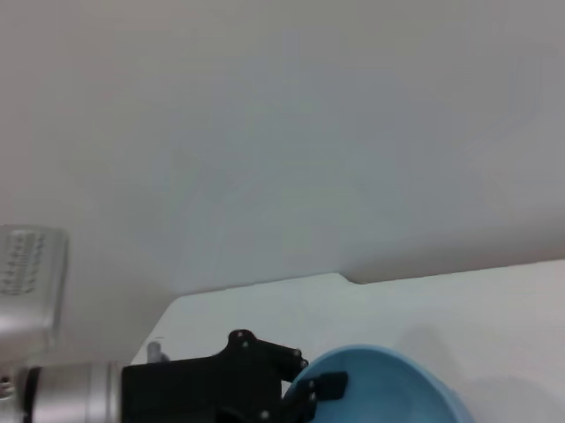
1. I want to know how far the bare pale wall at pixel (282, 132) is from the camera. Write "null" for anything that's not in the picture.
Approx. 49.4 cm
